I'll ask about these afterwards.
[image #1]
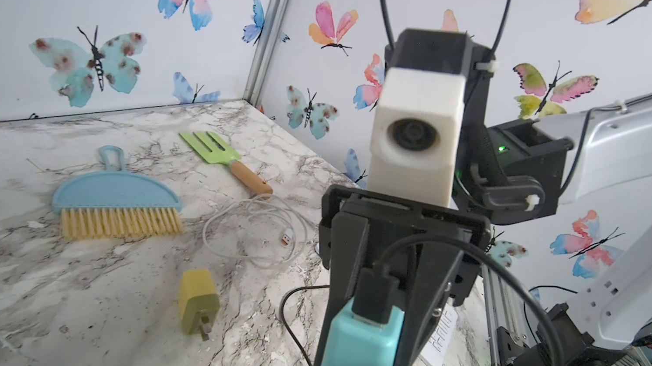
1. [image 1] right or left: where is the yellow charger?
left
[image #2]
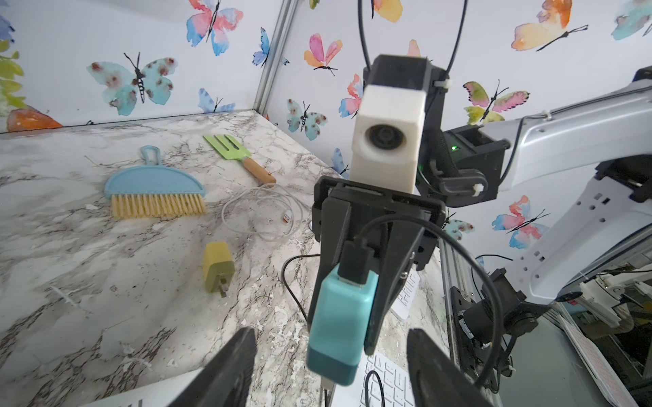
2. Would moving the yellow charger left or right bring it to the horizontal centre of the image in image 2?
right
